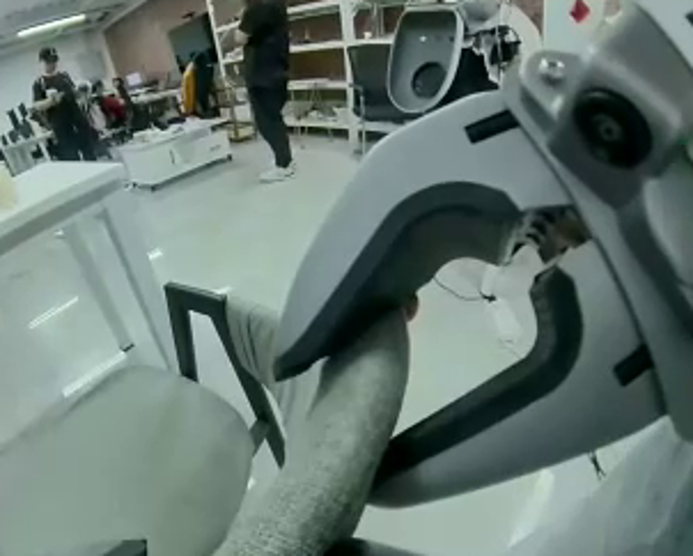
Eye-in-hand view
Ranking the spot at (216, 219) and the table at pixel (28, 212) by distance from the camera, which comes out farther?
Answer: The spot at (216, 219) lies farther out.
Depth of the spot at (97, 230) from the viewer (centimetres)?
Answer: Estimated at 225.7 centimetres.
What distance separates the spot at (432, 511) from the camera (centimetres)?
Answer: I'd say 81.0 centimetres.
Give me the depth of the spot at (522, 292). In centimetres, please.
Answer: Close to 159.5 centimetres.
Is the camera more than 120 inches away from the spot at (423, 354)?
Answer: no
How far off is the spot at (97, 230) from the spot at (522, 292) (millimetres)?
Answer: About 2770 millimetres, straight-line.
